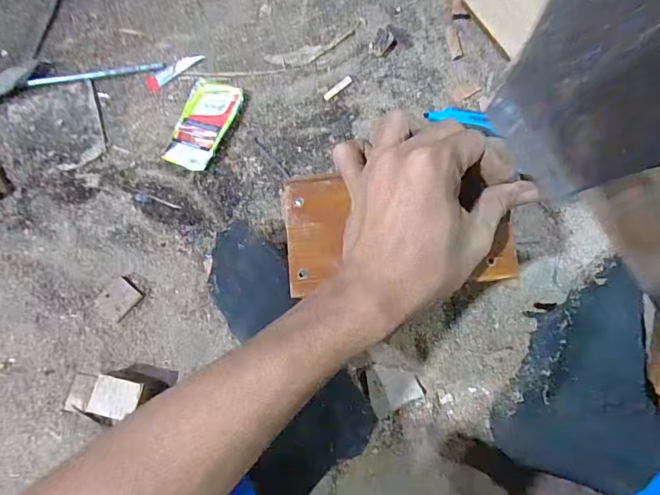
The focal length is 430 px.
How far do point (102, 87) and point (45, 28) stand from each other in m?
0.118

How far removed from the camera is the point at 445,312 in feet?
1.487

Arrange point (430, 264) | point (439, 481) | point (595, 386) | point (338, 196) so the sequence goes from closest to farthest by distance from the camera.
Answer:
point (430, 264) → point (338, 196) → point (595, 386) → point (439, 481)

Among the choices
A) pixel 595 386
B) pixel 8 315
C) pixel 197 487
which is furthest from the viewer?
pixel 8 315

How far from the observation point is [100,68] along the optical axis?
1.732 feet

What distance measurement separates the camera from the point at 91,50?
21.02 inches

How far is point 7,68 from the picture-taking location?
20.73 inches

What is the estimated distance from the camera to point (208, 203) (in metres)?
0.483

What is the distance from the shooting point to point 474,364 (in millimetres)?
443

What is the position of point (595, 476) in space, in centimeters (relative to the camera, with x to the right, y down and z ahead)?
(22.7, 19.6, 36.9)

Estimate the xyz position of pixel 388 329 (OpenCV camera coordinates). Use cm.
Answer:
(3.1, 4.3, 22.7)

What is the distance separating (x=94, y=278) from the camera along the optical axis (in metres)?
0.474

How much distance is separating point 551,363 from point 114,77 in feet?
1.897

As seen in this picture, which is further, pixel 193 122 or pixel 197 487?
pixel 193 122

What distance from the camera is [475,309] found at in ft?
1.490

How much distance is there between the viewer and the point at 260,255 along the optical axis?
1.382ft

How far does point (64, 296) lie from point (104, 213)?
101mm

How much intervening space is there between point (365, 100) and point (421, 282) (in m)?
0.335

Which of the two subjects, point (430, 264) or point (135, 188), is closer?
point (430, 264)

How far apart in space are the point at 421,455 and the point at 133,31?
60.1 centimetres

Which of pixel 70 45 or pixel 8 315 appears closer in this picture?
pixel 8 315

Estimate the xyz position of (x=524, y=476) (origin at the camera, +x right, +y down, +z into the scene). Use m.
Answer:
(0.194, 0.229, 0.431)

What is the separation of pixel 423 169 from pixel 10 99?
0.550 metres
